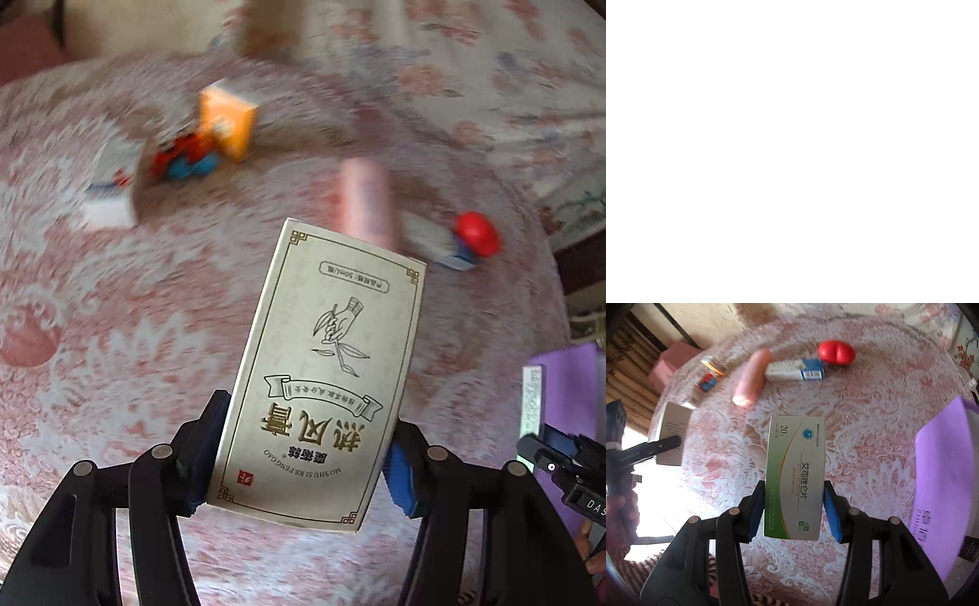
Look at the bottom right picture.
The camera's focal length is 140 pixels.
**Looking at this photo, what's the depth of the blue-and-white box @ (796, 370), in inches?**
9.5 inches

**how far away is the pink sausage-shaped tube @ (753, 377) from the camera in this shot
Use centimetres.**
25.8 centimetres

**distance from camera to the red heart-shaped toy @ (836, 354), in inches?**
8.4 inches

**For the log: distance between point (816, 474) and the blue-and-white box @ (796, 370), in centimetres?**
21.1 centimetres

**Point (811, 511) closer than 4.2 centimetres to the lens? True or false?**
false

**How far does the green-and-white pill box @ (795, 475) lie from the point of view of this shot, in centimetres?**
11.0 centimetres

